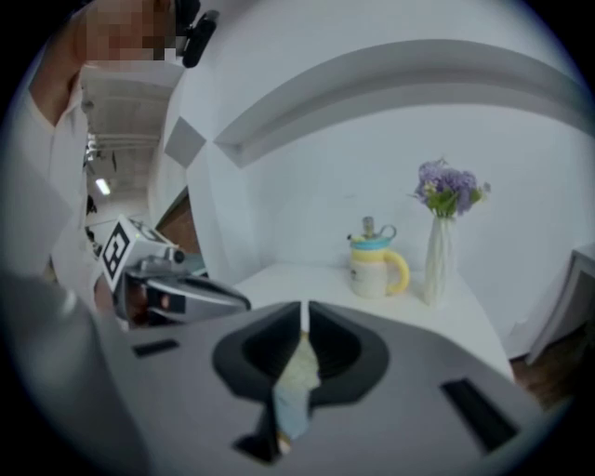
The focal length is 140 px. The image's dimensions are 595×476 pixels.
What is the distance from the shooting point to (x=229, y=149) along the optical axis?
2.255ft

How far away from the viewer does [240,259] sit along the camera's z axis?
2.414 feet

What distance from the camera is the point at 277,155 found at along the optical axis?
0.606 meters

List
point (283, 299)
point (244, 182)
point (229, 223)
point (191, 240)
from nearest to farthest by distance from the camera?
point (283, 299) → point (229, 223) → point (244, 182) → point (191, 240)

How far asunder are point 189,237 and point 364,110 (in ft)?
7.089

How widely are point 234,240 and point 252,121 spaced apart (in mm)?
607

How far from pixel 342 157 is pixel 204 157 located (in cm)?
69.6

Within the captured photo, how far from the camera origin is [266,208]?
71.8 centimetres

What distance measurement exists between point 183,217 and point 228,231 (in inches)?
59.31

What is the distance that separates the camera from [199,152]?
2.109 feet

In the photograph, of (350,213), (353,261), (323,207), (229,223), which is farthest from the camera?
(229,223)

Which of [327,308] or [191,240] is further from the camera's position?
[191,240]

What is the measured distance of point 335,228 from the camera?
1.799ft

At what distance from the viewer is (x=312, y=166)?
1.749 feet

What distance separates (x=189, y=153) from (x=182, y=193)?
2.321 ft

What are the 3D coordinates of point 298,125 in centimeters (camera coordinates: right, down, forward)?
(-0.3, -47.3, 51.3)

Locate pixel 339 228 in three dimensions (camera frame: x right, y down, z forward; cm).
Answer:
(15.8, -2.5, 53.7)

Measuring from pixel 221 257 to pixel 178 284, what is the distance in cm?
67.7

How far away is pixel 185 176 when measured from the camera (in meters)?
0.970

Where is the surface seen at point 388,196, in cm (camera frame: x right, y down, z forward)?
(30.1, -12.9, 42.1)

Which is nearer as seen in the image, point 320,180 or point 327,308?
point 327,308

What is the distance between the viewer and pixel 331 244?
1.875 feet

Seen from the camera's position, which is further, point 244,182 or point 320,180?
point 244,182
